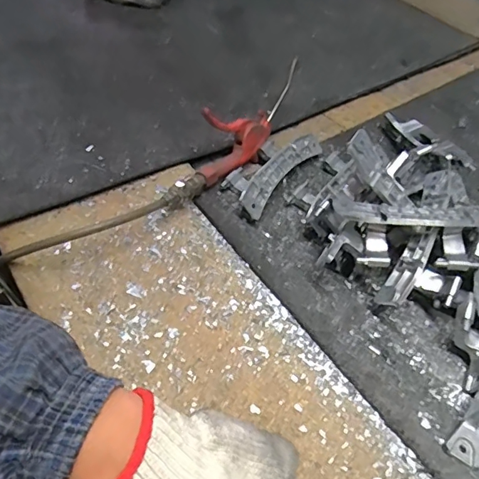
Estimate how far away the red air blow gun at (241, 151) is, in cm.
56.1
